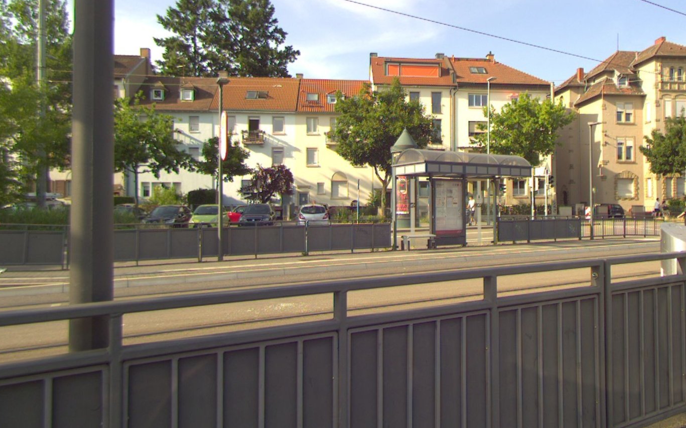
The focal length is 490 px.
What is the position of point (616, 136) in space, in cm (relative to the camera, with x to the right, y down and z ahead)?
(2856, -773, 4873)

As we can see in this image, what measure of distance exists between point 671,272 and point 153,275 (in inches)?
349

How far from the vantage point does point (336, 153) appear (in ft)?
159

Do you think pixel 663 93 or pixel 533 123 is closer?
pixel 533 123

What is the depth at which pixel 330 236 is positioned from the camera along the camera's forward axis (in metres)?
14.6

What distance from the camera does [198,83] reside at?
51.3 metres

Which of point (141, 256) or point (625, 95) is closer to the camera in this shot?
point (141, 256)

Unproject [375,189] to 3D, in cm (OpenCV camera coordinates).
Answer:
(322, -233, 4831)

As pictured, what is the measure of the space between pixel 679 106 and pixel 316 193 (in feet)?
109

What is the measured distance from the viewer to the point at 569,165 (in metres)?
53.8

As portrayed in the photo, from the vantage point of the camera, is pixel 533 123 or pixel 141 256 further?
pixel 533 123

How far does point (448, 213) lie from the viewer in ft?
54.0

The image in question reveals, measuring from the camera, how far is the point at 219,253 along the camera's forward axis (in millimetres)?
13103

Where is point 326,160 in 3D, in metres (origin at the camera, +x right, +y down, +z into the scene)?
(-1.50, -5.03, 48.57)

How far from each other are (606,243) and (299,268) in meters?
10.7

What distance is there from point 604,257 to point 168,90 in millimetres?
46188

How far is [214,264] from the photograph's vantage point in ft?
36.2

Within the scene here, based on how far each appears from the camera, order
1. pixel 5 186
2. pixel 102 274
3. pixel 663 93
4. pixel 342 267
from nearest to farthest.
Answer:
pixel 102 274
pixel 342 267
pixel 5 186
pixel 663 93

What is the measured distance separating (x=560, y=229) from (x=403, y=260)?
9.56m

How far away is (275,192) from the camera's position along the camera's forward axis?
4861 centimetres

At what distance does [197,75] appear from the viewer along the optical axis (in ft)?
172

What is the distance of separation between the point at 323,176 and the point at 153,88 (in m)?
18.7

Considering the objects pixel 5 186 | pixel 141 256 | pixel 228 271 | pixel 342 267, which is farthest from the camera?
pixel 5 186
